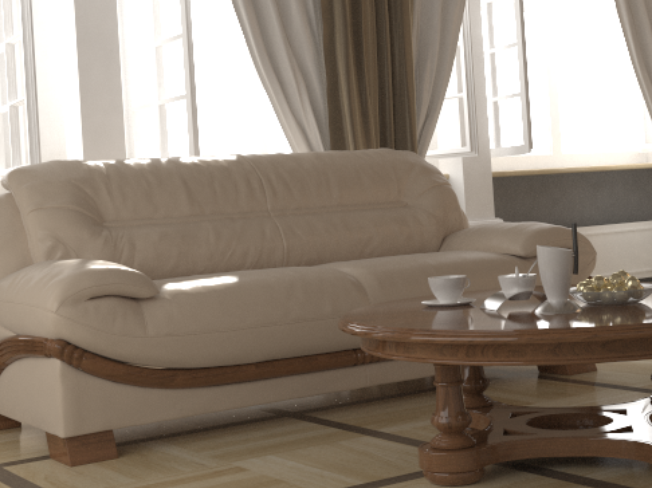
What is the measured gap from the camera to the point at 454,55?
19.2 ft

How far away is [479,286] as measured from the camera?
4112 mm

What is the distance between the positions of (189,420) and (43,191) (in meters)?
0.91

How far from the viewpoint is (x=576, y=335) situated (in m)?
2.53

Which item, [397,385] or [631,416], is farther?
[397,385]

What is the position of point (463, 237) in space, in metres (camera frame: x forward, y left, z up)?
(4.61, -0.53, 0.02)

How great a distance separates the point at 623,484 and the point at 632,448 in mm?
108

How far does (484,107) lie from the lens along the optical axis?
21.0ft

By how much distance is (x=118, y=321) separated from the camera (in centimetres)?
340

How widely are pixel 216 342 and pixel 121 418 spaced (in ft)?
1.16

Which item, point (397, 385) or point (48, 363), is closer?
point (48, 363)

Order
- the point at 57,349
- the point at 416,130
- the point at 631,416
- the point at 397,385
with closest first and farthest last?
the point at 631,416 → the point at 57,349 → the point at 397,385 → the point at 416,130

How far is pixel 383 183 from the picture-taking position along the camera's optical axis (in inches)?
184

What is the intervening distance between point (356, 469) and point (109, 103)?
8.78 ft

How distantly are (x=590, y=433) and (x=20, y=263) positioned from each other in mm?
1950

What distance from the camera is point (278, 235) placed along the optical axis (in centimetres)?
430

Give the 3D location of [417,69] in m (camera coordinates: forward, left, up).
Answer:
(5.77, -0.45, 0.86)

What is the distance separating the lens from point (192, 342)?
352 cm

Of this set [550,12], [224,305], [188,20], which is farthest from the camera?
[550,12]

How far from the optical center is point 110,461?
3388 millimetres

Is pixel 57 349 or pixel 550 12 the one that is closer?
pixel 57 349

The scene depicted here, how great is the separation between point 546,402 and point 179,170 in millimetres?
1521

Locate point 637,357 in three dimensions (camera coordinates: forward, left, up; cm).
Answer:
(258, -67, -24)
